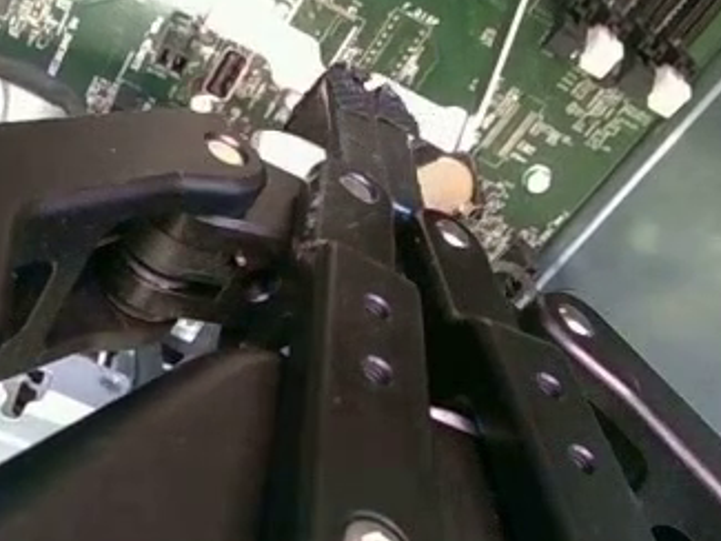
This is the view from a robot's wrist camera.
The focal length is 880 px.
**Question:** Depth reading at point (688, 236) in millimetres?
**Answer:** 211

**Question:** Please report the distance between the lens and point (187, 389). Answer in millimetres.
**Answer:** 78

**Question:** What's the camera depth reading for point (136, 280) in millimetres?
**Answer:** 107

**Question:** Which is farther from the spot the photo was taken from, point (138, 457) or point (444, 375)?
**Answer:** point (444, 375)

